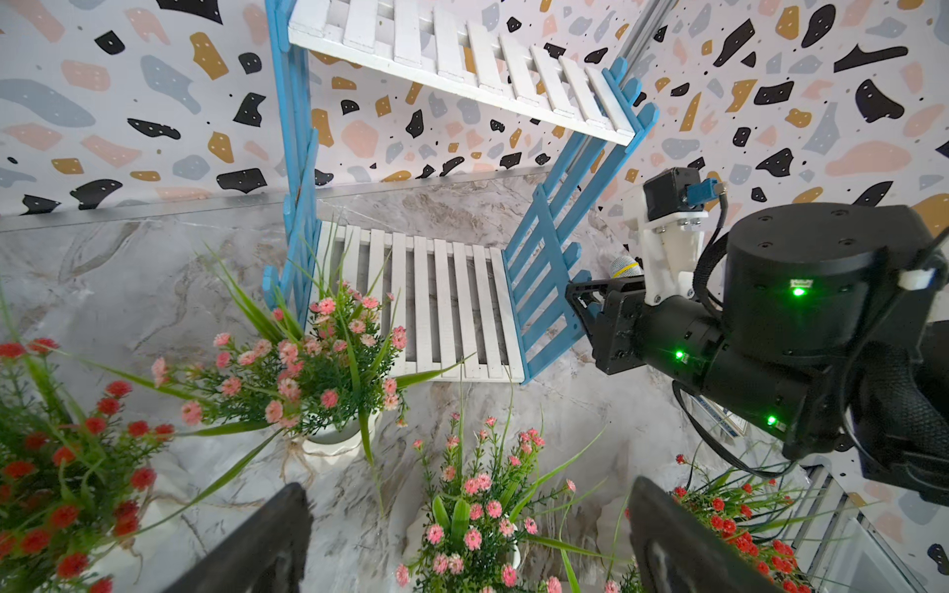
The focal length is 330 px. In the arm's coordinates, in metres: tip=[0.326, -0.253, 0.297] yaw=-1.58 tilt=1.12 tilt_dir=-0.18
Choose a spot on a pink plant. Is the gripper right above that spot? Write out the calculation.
Pink plant: pixel (275, 408)
Spot straight below the gripper: (370, 543)
Offset right in the image ≈ -0.086 m
Offset up in the image ≈ 0.063 m
Image right, in the arm's axes = (cos(yaw), sin(yaw)) = (cos(-1.58), sin(-1.58)) = (-0.009, -1.000)
Image up, in the arm's axes = (-sin(yaw), cos(yaw)) = (1.000, -0.009)
Move = offset right × image right + offset up × image up = -0.086 × (-0.009, -1.000) + 0.063 × (1.000, -0.009) = (0.064, 0.085) m
New position = tip + move = (0.326, -0.253) + (0.064, 0.085) = (0.390, -0.168) m
Length of the move = √(0.064² + 0.085²) = 0.106 m
Lined up (within 0.02 m)? 0.106 ≥ 0.02, so no
